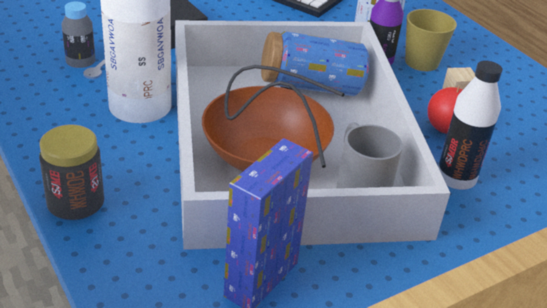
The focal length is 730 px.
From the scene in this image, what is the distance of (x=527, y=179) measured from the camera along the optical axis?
3.193ft

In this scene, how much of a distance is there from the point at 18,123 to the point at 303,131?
38.7 centimetres

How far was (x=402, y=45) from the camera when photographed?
123.3 cm

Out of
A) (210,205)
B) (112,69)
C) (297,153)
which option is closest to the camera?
(297,153)

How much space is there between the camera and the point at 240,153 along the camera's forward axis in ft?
3.145

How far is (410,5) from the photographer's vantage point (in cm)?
135.6

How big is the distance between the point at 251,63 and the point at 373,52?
194mm

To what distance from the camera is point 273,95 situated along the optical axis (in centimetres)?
99.8

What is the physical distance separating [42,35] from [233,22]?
32.1 centimetres

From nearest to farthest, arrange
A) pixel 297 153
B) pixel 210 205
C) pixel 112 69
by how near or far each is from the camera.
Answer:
pixel 297 153, pixel 210 205, pixel 112 69

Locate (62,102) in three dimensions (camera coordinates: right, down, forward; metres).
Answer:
(-0.299, -0.072, 1.028)

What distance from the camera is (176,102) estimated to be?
104.9 centimetres

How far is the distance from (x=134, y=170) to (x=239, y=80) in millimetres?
257

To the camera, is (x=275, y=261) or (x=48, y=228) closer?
(x=275, y=261)

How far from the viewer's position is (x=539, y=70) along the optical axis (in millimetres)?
1203

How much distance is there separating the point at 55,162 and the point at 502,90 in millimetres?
703

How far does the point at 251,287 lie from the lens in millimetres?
736

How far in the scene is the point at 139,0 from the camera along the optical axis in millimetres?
891

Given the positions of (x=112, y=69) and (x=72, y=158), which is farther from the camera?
(x=112, y=69)

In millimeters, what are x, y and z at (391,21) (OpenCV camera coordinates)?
(182, -205, 1122)

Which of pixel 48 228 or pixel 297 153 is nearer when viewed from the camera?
pixel 297 153

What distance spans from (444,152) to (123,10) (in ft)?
1.459

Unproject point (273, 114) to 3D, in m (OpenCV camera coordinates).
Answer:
(0.000, -0.054, 1.001)
